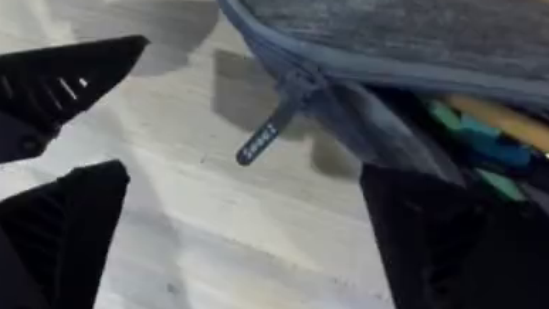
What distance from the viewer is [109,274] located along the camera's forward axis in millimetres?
403

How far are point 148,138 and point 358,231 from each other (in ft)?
0.477

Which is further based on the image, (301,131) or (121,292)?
(121,292)

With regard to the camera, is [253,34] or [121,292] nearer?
[253,34]

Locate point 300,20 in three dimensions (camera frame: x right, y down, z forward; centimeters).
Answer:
(0.9, -4.8, 18.4)

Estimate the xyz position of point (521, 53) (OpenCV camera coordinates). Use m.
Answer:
(0.080, -0.033, 0.174)

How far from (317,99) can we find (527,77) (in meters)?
0.068

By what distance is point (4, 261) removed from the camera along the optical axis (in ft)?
0.393

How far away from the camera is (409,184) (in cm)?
16.5

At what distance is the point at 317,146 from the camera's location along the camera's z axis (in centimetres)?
29.7

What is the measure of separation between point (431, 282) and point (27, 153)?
158 mm

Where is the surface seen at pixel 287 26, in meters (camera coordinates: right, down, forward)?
(0.004, -0.046, 0.184)

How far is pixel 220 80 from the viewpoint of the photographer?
301mm

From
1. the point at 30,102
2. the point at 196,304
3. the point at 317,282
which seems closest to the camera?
the point at 30,102

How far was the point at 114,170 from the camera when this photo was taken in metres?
0.173

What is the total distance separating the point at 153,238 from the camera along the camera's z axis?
372mm

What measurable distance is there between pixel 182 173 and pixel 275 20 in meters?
0.175

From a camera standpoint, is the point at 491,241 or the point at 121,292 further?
the point at 121,292

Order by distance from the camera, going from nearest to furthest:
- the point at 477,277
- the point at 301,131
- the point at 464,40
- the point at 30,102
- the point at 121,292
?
the point at 477,277 < the point at 464,40 < the point at 30,102 < the point at 301,131 < the point at 121,292

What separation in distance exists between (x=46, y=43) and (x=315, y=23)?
0.228 m

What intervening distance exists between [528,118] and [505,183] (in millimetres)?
35

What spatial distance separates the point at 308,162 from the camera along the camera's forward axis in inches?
11.90

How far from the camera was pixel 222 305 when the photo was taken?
37.3 cm
